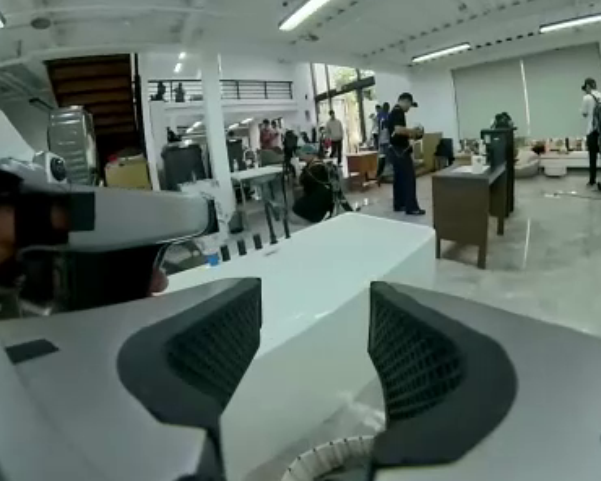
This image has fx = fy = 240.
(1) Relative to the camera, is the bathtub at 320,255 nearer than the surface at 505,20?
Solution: yes
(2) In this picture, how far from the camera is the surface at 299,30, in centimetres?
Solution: 278.7 cm
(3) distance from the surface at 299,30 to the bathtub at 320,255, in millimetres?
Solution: 3519 mm
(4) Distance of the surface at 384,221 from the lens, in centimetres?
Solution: 156.5 cm
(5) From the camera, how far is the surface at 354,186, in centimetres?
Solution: 474.1 cm
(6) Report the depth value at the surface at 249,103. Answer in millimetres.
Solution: 4287 mm
